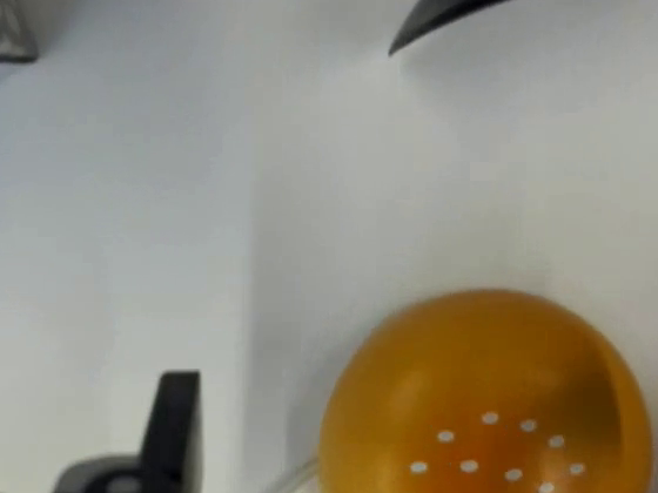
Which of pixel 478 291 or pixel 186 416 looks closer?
pixel 186 416

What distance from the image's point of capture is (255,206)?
0.611ft

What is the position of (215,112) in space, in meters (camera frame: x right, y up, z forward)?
(-0.024, 0.028, 0.183)

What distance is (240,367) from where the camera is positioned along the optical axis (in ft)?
0.628

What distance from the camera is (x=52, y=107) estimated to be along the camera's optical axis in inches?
7.12

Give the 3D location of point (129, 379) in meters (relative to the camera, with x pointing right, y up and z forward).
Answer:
(-0.045, -0.030, 0.190)

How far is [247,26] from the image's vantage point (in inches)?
7.12

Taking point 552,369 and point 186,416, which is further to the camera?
point 552,369

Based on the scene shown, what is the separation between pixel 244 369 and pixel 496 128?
75 millimetres

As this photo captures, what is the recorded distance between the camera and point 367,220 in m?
0.188

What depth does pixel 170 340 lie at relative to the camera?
7.46 inches

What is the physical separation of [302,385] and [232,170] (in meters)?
0.050

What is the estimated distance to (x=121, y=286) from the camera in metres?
0.187

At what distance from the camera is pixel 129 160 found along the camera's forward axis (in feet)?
0.602

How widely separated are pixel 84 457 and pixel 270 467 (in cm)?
4.3

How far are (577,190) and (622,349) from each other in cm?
3.7

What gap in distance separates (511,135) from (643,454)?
74 mm

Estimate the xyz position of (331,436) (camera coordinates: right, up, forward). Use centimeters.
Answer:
(0.1, -4.2, 18.7)

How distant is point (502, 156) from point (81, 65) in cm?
9.1

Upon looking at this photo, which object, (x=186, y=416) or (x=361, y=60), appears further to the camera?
(x=361, y=60)

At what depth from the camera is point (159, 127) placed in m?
0.183
